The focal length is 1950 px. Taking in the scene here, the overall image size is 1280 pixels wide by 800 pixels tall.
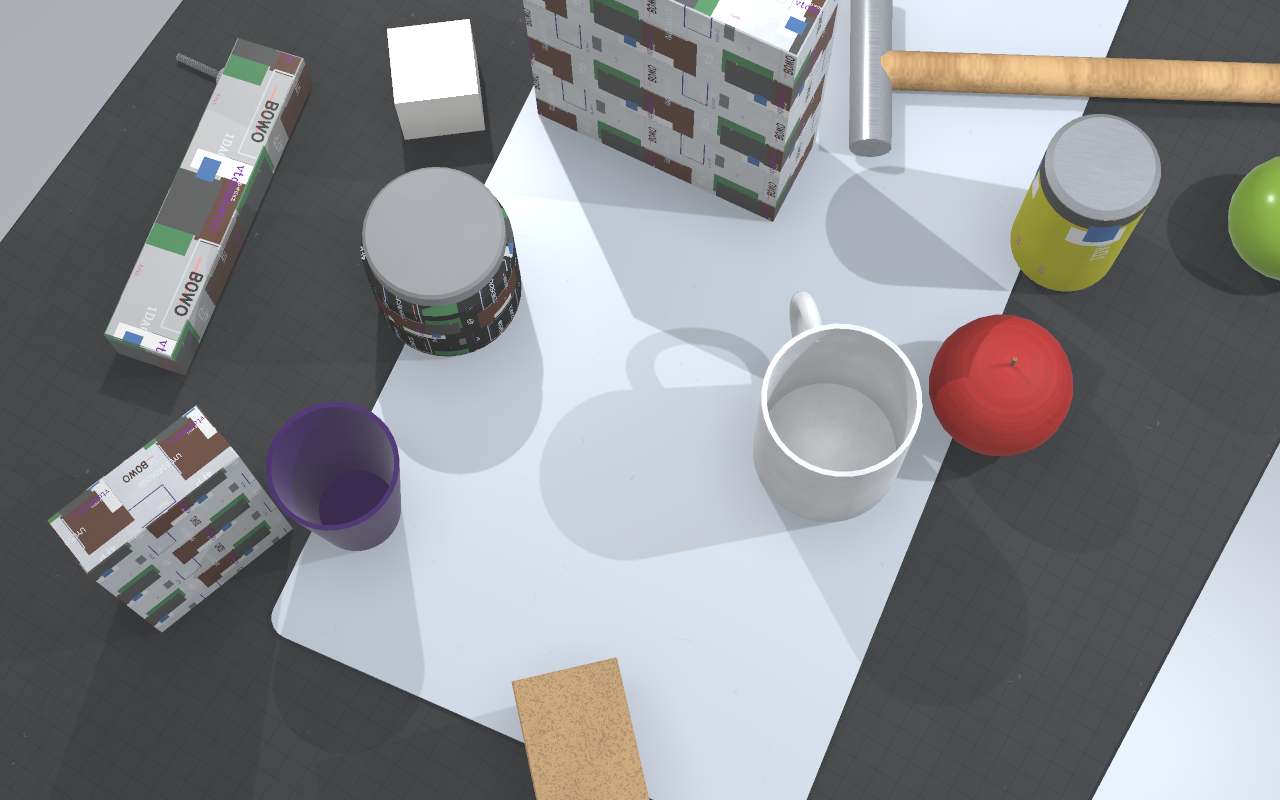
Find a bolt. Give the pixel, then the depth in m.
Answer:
(199, 66), 1.260 m

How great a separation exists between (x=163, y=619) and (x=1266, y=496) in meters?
1.17

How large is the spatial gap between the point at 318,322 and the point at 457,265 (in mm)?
139

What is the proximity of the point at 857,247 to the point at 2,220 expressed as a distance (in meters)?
1.11

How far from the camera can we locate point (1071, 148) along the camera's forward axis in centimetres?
111.1

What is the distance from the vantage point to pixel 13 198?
2.00 metres

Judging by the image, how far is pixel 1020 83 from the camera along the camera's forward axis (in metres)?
1.24

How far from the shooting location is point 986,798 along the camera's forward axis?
1.12 m

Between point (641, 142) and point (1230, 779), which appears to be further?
point (1230, 779)

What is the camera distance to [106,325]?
121.5 cm

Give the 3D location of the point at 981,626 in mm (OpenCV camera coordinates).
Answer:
(202, 134, 1154)

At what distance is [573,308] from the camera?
121.4 cm

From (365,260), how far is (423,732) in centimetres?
27.7

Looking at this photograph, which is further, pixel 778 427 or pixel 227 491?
pixel 778 427

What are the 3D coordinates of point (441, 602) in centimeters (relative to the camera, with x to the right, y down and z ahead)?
(-11.8, 12.0, 115.8)

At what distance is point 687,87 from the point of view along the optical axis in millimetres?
1113

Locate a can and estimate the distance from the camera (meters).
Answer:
[1084, 201], 1.101 meters

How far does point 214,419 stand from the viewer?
119.6cm

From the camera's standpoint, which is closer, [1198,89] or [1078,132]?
[1078,132]
